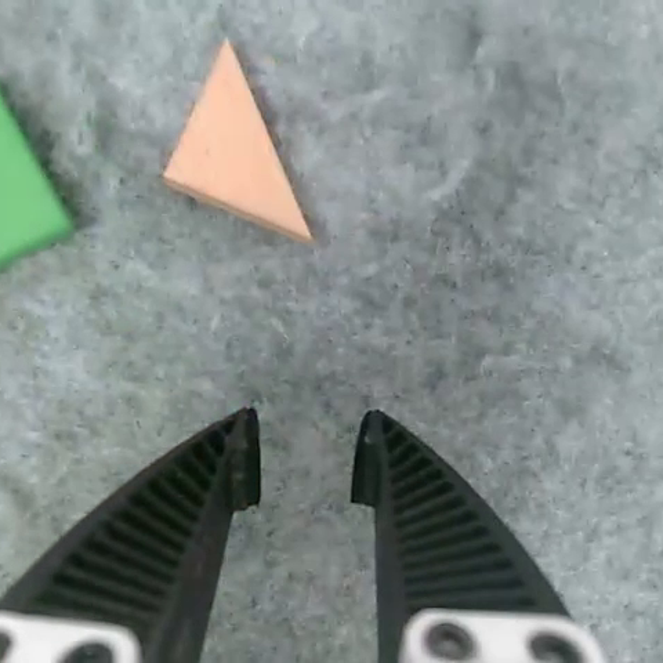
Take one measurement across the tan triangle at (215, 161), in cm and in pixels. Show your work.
Actual size ≈ 2.5 cm
Opposite edges: (167, 182), (271, 139)
Size in the image = √((271 − 167)² + (182 − 139)²) = 113 px
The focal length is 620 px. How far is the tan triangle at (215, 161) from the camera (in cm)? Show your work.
Distance from the camera = focal length × actual size / size in the image = 620 × 2.5 / 113 = 13.7 cm
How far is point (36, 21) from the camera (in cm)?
13.6
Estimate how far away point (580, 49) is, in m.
0.160
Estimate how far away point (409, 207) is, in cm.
15.2
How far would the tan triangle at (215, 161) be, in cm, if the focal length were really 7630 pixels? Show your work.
Distance from the camera = focal length × actual size / size in the image = 7630 × 2.5 / 113 = 168.8 cm
